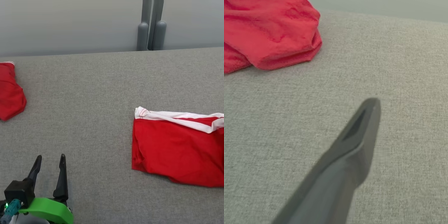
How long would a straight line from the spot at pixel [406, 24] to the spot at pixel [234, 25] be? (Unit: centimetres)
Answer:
About 22.0 cm.
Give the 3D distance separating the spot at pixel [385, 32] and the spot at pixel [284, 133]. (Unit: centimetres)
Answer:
About 20.1 cm.
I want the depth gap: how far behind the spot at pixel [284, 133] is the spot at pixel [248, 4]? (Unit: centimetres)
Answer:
About 7.9 cm.
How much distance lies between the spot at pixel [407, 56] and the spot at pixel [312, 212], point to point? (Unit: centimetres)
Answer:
About 26.2 cm.
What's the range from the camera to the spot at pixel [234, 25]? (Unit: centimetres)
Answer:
About 29.4 cm.
